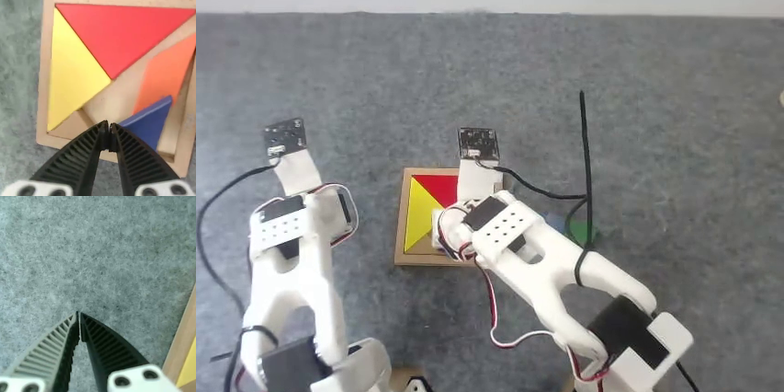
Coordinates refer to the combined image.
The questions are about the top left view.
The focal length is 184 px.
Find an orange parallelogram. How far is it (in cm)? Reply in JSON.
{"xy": [168, 71], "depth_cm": 12.1}
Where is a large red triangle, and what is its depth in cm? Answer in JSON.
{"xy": [123, 34], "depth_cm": 12.4}
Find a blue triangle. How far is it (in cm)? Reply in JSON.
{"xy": [149, 120], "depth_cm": 12.0}
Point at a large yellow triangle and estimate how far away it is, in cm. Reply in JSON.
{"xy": [72, 78], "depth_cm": 13.9}
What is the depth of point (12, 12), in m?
0.15
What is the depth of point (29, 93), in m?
0.16
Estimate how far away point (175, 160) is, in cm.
13.1
